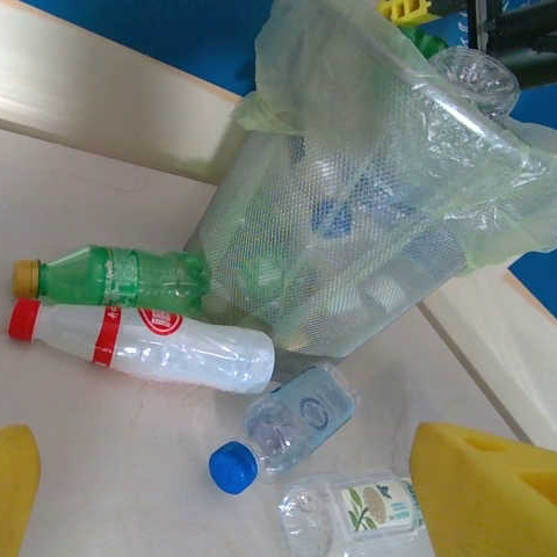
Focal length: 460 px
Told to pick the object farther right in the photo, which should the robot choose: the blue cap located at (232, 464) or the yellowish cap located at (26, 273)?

the blue cap

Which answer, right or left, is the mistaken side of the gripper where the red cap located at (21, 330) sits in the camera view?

right

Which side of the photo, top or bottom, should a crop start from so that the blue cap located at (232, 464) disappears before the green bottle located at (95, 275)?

bottom

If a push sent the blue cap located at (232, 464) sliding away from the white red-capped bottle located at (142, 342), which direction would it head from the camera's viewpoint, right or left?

right

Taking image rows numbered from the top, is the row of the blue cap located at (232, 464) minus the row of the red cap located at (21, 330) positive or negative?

positive

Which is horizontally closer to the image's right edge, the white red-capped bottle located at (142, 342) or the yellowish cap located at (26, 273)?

the white red-capped bottle

